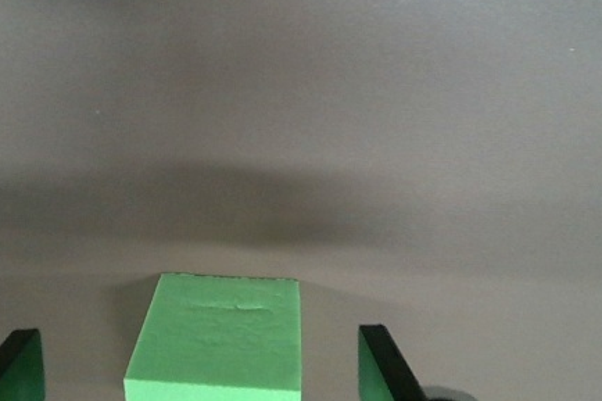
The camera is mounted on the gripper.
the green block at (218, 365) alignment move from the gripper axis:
right: 0.2 inches and down: 0.9 inches
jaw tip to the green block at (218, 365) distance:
1.3 inches
